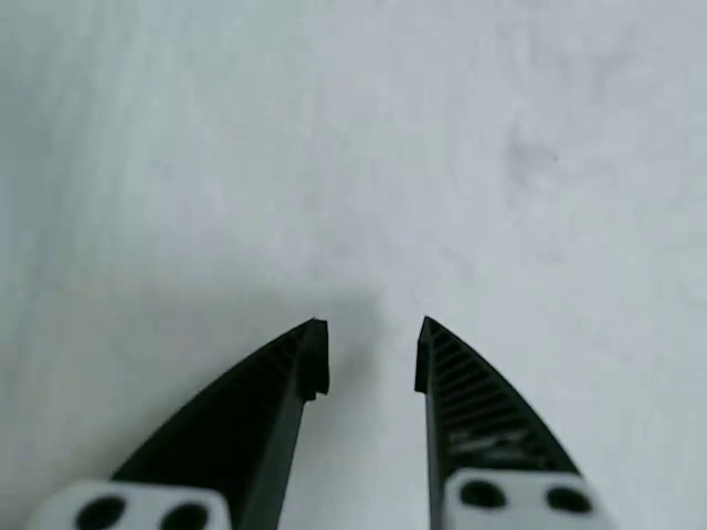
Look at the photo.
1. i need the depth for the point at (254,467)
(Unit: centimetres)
8.4 cm
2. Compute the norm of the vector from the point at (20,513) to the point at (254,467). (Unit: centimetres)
10.2 cm
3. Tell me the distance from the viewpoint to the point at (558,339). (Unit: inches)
5.6 in
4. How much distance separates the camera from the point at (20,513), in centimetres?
14.0 cm
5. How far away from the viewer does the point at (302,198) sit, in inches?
5.9 in
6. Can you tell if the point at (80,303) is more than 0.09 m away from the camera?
yep
